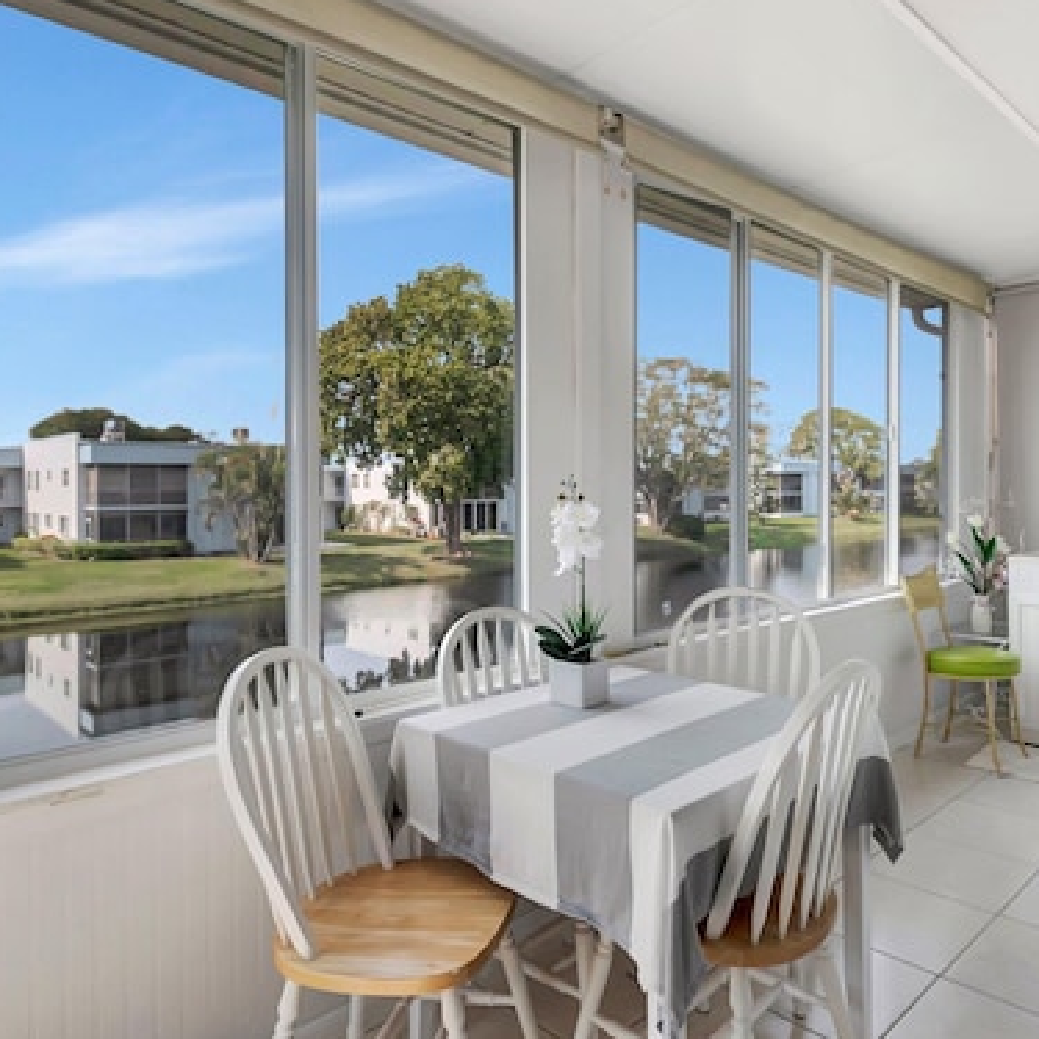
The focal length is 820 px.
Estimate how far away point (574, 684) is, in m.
1.998
